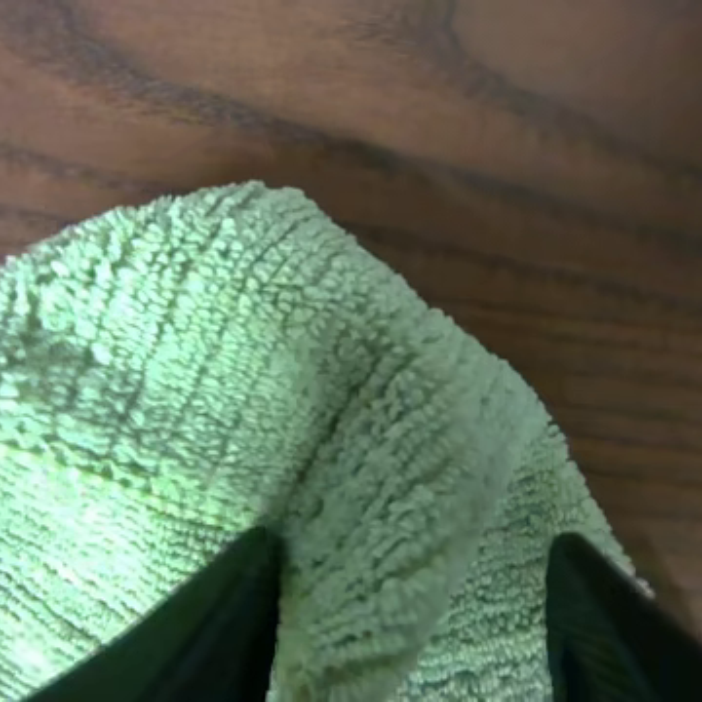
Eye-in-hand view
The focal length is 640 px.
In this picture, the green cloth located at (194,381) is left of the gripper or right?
left
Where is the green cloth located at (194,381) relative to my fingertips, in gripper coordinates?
left by 3.3 cm / up by 2.6 cm / forward by 1.4 cm
